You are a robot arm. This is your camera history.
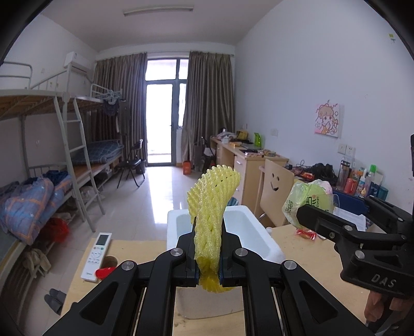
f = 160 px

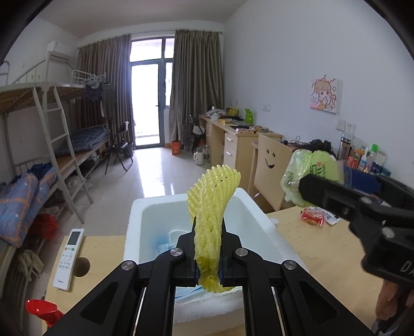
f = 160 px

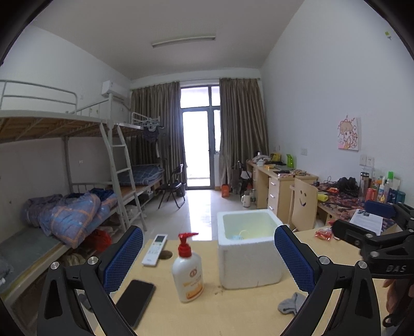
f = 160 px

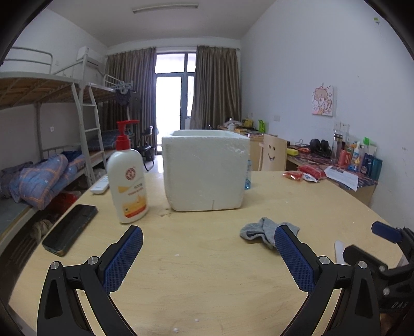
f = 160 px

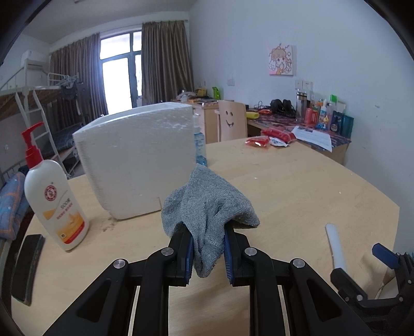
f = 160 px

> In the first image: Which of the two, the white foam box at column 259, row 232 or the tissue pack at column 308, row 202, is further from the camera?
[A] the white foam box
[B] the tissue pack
[A]
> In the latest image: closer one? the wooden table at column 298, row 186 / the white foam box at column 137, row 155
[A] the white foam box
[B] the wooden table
[A]
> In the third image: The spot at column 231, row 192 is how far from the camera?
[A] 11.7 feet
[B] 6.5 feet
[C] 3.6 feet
[A]
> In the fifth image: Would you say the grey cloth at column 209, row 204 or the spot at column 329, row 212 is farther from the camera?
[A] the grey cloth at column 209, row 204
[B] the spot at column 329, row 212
[B]
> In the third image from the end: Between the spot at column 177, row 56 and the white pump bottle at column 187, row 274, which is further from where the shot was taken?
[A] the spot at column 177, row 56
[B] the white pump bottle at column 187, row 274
[A]
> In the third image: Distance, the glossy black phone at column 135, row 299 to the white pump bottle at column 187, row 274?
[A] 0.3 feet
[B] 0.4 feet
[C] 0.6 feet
[C]
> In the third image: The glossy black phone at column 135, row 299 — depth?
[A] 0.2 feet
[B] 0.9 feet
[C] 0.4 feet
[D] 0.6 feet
[B]
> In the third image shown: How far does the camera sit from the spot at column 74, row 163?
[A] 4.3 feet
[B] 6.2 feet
[B]
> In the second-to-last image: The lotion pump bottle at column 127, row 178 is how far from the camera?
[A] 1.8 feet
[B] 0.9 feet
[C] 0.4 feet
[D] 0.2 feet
[B]
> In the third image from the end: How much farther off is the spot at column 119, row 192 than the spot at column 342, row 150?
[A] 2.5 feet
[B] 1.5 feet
[B]
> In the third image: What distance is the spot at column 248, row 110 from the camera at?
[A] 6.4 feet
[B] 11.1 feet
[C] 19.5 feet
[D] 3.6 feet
[B]
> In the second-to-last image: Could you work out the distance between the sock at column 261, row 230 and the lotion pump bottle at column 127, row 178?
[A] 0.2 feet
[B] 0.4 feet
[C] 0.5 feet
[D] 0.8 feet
[D]
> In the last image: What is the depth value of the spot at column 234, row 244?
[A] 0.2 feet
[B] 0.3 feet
[B]
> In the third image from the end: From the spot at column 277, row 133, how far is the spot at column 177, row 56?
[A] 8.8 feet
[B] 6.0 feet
[A]
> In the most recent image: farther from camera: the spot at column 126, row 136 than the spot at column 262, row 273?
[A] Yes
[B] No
[A]
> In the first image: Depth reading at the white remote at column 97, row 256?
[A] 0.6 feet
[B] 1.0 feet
[B]
